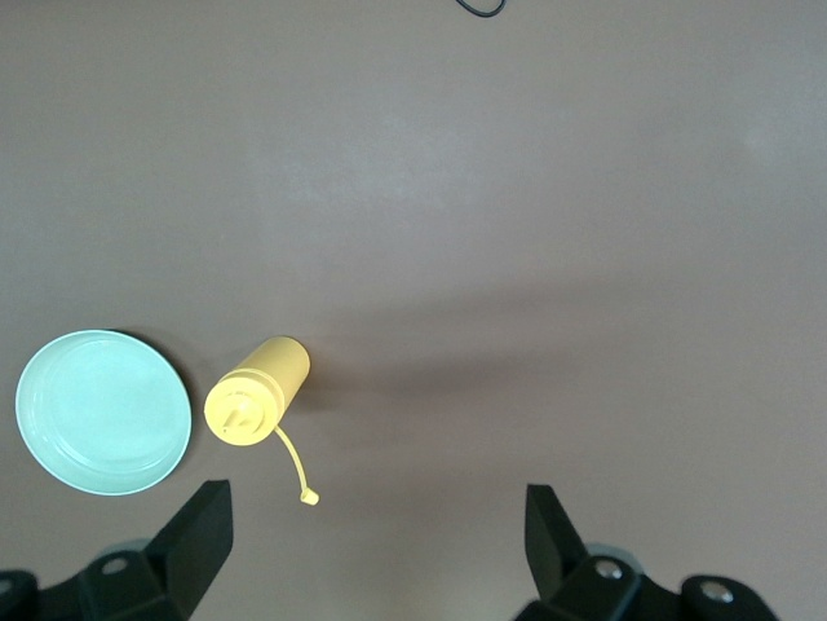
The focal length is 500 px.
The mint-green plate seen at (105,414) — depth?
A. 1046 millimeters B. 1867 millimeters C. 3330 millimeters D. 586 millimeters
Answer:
D
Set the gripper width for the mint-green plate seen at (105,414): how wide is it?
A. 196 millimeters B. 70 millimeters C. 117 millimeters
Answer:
A
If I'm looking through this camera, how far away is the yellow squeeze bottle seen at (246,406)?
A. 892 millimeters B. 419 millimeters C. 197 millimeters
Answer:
B
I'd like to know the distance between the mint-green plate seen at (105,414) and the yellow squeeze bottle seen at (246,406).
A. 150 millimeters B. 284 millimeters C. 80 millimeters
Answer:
B
